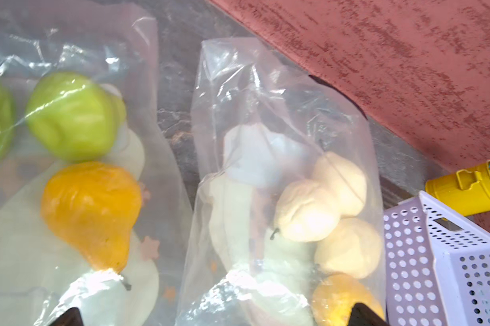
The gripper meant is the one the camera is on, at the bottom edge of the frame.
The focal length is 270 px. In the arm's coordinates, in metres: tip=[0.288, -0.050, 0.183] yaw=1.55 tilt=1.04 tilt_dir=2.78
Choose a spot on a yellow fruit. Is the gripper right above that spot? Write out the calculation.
Yellow fruit: at (90, 197)
Spot straight below the gripper: (116, 318)
Gap right in the picture ≈ -0.043 m
Gap up in the picture ≈ 0.075 m
Picture right, in the arm's axes = (cos(yaw), sin(yaw)) = (cos(1.55), sin(1.55)) = (0.021, 1.000)
Picture up, in the arm's axes = (-sin(yaw), cos(yaw)) = (-1.000, 0.021)
Move = gap right × picture right + gap up × picture up = -0.043 × (0.021, 1.000) + 0.075 × (-1.000, 0.021) = (-0.076, -0.041) m
Goal = tip + move = (0.288, -0.050) + (-0.076, -0.041) = (0.212, -0.091) m
Length of the move = √((-0.076)² + (-0.041)²) = 0.086 m
Lined up (within 0.02 m)? 0.086 ≥ 0.02, so no
